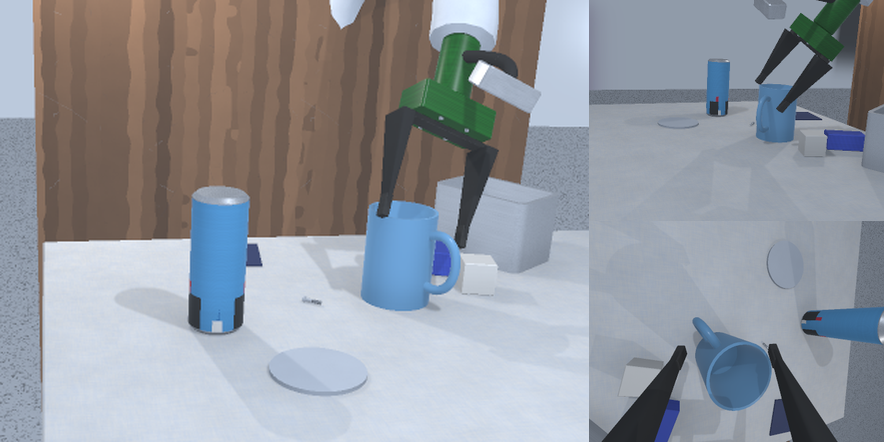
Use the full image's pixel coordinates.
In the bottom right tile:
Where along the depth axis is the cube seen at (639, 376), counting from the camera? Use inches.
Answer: 6.5 in
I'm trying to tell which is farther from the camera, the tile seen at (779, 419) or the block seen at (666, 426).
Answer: The tile
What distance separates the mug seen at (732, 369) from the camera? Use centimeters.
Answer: 23.8 cm
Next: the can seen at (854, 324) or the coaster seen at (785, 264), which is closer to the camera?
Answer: The can
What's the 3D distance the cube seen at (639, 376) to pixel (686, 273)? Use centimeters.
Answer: 15.0 cm
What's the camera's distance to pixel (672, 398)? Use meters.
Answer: 0.217 m
